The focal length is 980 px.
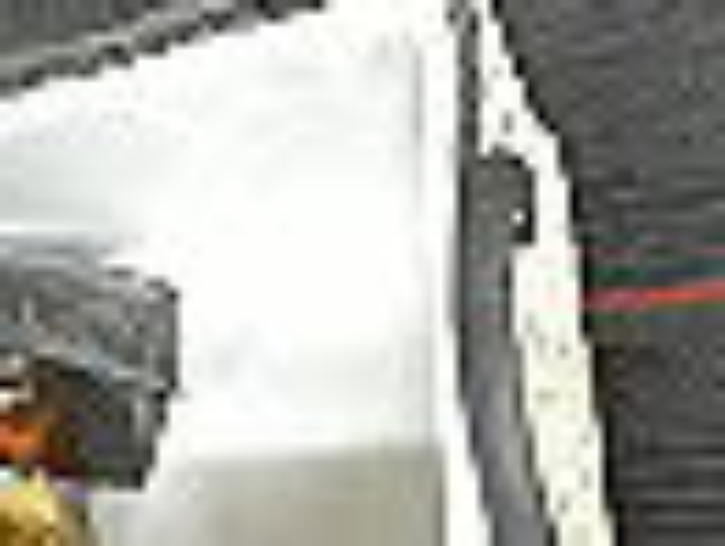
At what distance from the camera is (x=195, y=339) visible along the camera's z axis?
0.491 metres

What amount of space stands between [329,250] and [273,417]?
0.278ft

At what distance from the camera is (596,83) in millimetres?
461

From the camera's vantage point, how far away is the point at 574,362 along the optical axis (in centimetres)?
39.3

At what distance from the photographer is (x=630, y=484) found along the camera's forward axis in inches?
16.06

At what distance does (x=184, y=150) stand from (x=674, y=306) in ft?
0.713

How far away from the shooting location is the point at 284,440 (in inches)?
17.82

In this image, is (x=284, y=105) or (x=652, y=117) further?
(x=652, y=117)

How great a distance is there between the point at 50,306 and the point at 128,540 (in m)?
0.159

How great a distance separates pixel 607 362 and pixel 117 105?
0.230 metres

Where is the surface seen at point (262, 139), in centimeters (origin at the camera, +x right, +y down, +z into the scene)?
(-4.1, -5.4, 40.0)

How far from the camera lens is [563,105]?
1.522ft

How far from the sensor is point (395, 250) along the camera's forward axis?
1.497 feet

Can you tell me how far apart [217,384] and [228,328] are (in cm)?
2.9

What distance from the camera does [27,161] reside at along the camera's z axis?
0.401 meters

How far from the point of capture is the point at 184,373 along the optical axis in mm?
488

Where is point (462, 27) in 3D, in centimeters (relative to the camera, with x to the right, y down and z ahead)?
(2.9, -7.3, 29.7)

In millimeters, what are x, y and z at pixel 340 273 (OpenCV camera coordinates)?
(-11, 0, 466)

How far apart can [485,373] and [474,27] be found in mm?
112
